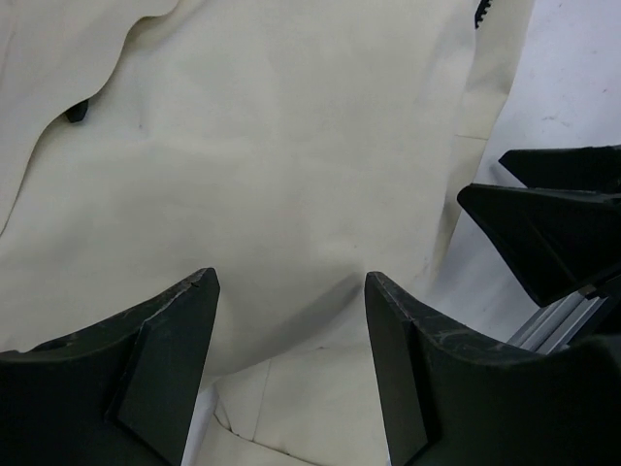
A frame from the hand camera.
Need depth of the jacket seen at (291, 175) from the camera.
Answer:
roughly 173 mm
